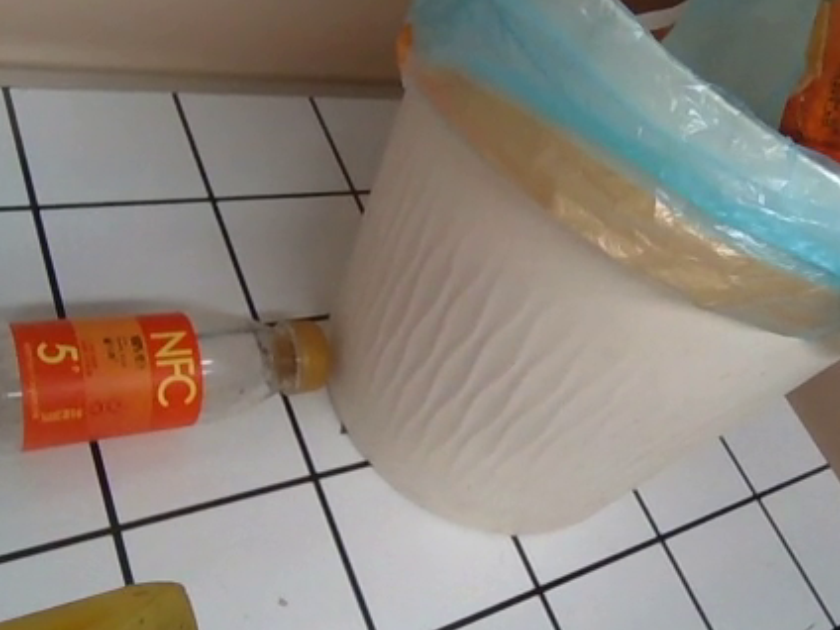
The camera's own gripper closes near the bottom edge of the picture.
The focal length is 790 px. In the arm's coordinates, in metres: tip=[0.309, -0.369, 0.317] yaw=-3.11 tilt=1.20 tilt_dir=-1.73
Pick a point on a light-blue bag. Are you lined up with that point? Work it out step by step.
Light-blue bag: at (714, 195)
Spot straight below the gripper: below the picture
Offset right in the picture ≈ 0.074 m
Offset up in the picture ≈ 0.143 m
Picture right, in the arm's axes = (cos(yaw), sin(yaw)) = (cos(-3.11), sin(-3.11)) = (-1.000, -0.032)
Picture up, in the arm's axes = (-sin(yaw), cos(yaw)) = (0.032, -1.000)
Move = offset right × picture right + offset up × picture up = 0.074 × (-1.000, -0.032) + 0.143 × (0.032, -1.000) = (-0.069, -0.145) m
Target = tip + move = (0.309, -0.369) + (-0.069, -0.145) = (0.240, -0.514) m
Length of the move = √((-0.069)² + (-0.145)²) = 0.161 m
Lined up (within 0.02 m)? 0.161 ≥ 0.02, so no
